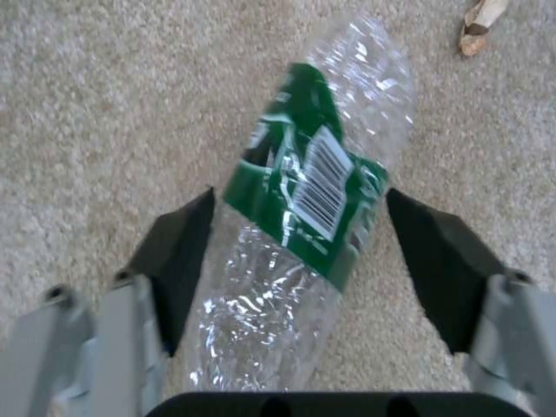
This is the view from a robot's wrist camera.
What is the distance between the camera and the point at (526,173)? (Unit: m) 0.169m
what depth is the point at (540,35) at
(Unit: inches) 6.7in
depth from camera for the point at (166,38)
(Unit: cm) 14.0cm
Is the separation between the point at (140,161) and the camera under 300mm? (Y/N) Y
